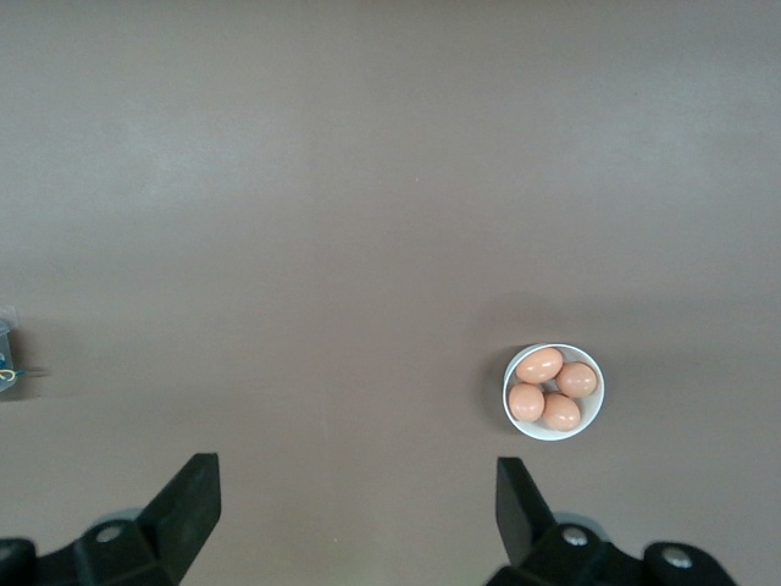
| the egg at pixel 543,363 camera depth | 0.550 meters. |
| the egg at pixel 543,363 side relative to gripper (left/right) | Right. |
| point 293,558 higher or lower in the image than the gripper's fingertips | Lower. |
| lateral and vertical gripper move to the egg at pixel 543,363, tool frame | 0.189 meters right, 0.064 meters down. |
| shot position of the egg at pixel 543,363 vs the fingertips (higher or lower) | Higher. |
